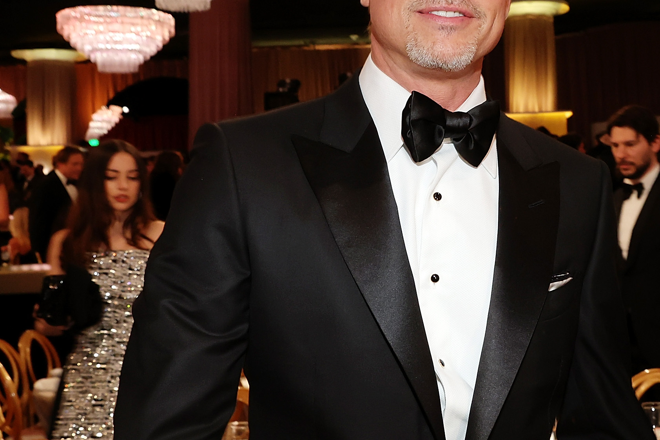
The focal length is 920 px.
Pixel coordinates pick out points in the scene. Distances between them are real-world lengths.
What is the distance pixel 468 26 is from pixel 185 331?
601mm

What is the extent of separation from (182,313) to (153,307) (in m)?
0.04

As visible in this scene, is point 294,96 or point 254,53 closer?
point 294,96

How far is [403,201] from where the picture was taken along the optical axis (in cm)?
135

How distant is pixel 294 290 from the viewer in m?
1.24

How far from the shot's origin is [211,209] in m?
1.24

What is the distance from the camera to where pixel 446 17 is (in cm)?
135

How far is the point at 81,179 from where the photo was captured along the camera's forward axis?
4.07 metres

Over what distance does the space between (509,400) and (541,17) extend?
519 inches

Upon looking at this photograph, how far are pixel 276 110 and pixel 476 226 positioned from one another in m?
0.34

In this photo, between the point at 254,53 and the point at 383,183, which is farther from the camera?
the point at 254,53

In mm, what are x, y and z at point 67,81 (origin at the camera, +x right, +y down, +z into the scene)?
(-4605, -2466, 17064)

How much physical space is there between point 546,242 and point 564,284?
7 centimetres

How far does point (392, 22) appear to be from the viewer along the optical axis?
4.53 feet

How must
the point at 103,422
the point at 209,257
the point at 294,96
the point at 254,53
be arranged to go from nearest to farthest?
the point at 209,257 < the point at 103,422 < the point at 294,96 < the point at 254,53

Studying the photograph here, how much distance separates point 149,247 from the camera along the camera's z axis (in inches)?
154

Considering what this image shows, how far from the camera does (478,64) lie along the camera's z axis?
4.68 feet

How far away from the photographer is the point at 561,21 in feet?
49.1

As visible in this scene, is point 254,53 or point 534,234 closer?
point 534,234

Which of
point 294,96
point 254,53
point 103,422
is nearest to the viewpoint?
point 103,422

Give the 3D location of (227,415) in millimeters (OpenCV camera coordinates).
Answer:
(-132, 256, 1230)

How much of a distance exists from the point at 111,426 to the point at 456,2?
8.36 ft

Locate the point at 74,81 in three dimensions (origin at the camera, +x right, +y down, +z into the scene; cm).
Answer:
(-453, -248, 1720)
